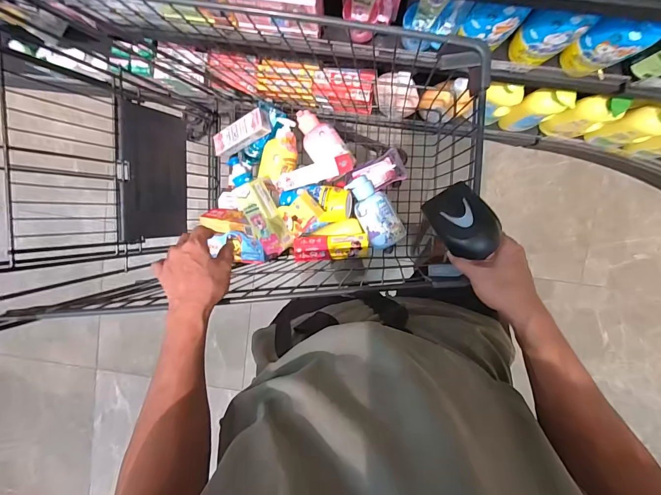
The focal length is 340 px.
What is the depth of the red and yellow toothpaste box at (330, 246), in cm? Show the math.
Edge pixels: (292, 248), (368, 244)
Real span ≈ 16.7 cm
Span in the image = √((368 - 292)² + (248 - 244)²) = 76 px
Depth = focal length · real span / span in the image = 340 · 16.7 / 76 = 74.7 cm
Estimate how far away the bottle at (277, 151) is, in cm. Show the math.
Edge pixels: (289, 119), (273, 183)
Real span ≈ 15.2 cm
Span in the image = √((289 - 273)² + (183 - 119)²) = 66 px
Depth = focal length · real span / span in the image = 340 · 15.2 / 66 = 78.3 cm
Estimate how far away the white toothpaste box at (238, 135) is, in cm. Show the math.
Edge pixels: (214, 151), (268, 117)
Real span ≈ 14.9 cm
Span in the image = √((268 - 214)² + (151 - 117)²) = 64 px
Depth = focal length · real span / span in the image = 340 · 14.9 / 64 = 79.2 cm
